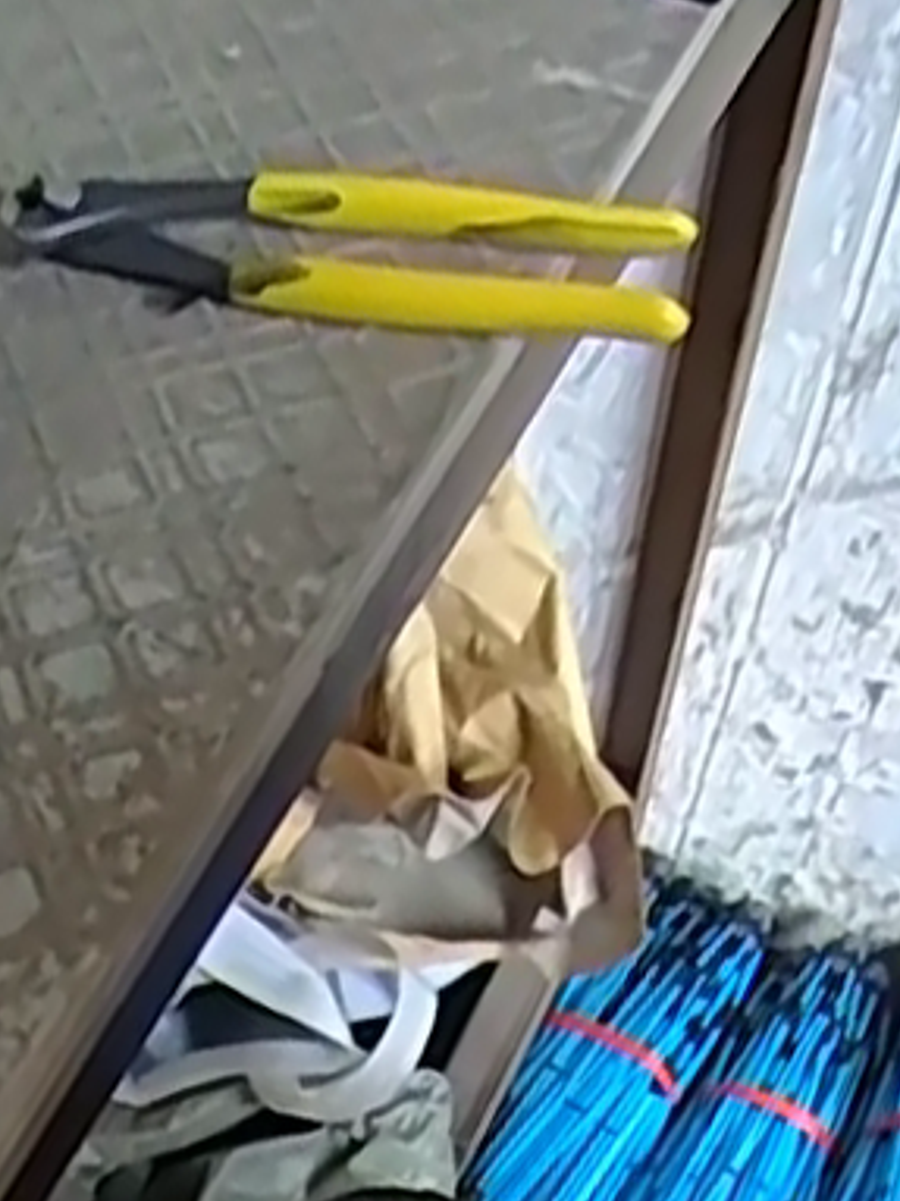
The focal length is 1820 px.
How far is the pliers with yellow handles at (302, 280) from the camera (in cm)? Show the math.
Edge pixels: (7, 231), (667, 293)
Real size ≈ 16.3 cm
Apparent size = √((667 - 7)² + (293 - 231)²) = 663 px
Distance from the camera = focal length · real size / apparent size = 1820 · 16.3 / 663 = 44.7 cm
